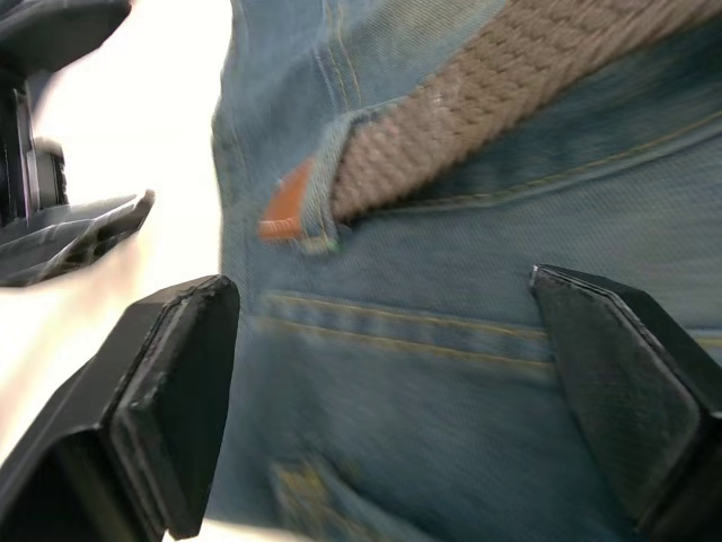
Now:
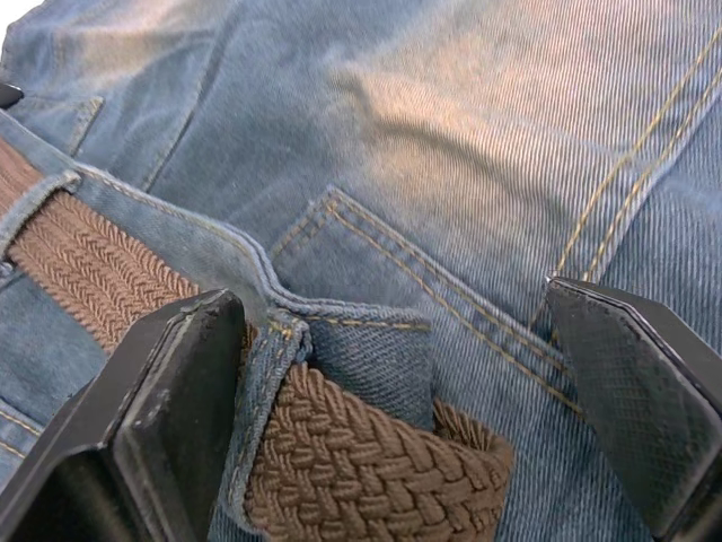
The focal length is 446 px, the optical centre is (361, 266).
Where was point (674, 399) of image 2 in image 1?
on the gripper
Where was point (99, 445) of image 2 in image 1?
on the gripper
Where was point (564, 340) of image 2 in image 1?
on the gripper
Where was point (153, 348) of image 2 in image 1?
on the gripper
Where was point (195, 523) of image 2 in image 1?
on the gripper
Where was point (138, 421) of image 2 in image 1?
on the gripper
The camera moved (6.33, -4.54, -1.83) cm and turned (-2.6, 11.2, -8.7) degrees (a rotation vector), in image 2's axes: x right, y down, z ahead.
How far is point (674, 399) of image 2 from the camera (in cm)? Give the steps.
In image 1: it moves with the camera, so can't triangulate
Estimated depth ≈ 6.2 cm
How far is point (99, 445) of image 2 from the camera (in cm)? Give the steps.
In image 1: it moves with the camera, so can't triangulate
Estimated depth ≈ 5.3 cm
